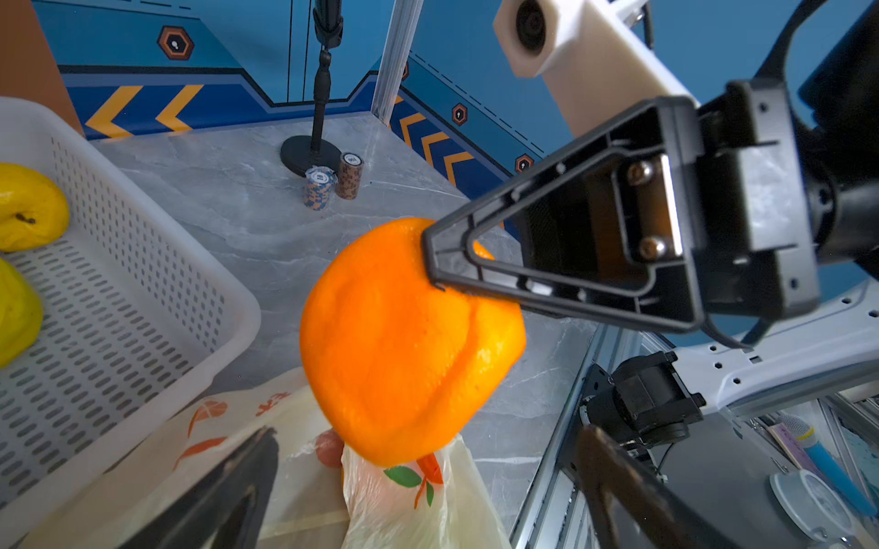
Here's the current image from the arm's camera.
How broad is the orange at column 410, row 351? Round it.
6 centimetres.
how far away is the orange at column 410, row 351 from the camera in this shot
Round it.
9 centimetres.
